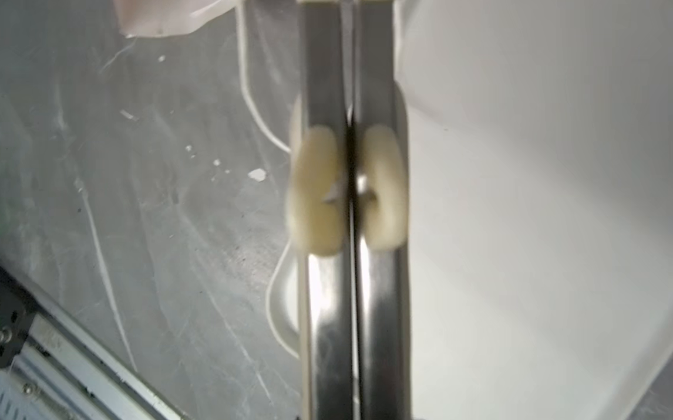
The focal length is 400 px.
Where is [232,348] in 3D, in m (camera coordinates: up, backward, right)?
(-0.100, -0.307, -0.078)

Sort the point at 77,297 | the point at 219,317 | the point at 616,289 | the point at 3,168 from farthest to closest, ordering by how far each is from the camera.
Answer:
the point at 3,168 > the point at 77,297 > the point at 219,317 > the point at 616,289

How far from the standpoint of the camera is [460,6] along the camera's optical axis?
24.0cm

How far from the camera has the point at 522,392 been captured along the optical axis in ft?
0.77

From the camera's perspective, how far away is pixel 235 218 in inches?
11.93

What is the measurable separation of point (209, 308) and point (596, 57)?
304 mm

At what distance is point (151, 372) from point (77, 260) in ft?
0.37

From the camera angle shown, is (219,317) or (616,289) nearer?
(616,289)

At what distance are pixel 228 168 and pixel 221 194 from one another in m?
0.02

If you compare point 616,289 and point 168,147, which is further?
point 168,147

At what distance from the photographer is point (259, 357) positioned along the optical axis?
0.982 ft

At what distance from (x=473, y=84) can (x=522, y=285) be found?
11.8 cm

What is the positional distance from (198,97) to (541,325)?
28.3cm

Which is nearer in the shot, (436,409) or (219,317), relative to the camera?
(436,409)

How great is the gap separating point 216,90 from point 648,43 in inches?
10.88

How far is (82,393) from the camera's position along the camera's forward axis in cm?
35.6

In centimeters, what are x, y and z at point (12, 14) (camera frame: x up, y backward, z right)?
(16.3, -37.2, -28.9)

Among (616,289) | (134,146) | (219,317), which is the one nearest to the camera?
(616,289)

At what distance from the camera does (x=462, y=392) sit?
9.73 inches

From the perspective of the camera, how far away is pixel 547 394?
23.1 centimetres

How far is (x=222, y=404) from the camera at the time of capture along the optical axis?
311 millimetres

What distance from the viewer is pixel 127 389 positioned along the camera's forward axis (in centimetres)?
34.0

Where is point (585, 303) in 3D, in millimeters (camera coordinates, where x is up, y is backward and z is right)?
(-51, -223, 146)
